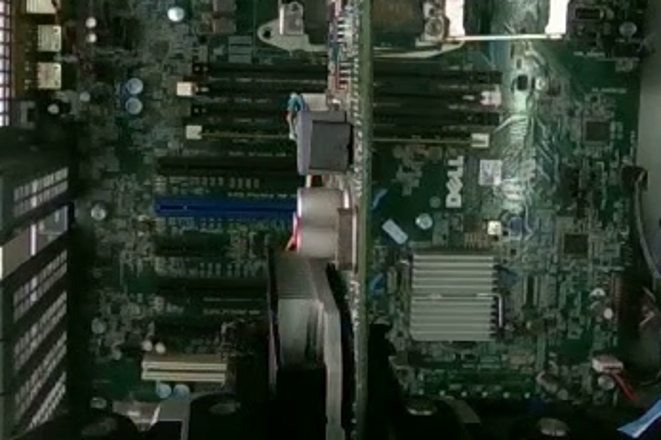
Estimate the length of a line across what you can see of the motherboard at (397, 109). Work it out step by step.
Real span ≈ 29.9 cm
Edges: (38, 108), (636, 111)
Apparent span = sqrt((636 - 38)^2 + (111 - 108)^2) = 598 px
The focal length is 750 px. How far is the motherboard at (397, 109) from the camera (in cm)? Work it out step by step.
Depth = focal length * real span / apparent span = 750 * 29.9 / 598 = 37.5 cm
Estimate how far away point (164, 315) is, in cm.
38.3
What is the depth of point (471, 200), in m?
0.38
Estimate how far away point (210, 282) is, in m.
0.38
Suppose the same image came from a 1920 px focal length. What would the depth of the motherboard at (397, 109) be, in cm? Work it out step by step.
Depth = focal length * real span / apparent span = 1920 * 29.9 / 598 = 96.0 cm
